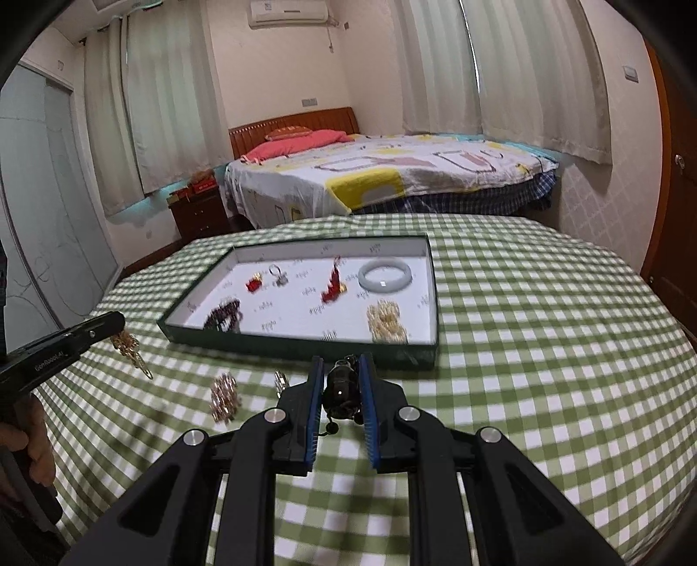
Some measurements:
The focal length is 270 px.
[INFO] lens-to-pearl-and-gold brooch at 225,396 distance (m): 0.214
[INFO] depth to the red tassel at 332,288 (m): 0.324
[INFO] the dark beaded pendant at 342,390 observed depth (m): 0.102
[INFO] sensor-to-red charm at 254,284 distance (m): 0.374
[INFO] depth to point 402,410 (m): 0.074
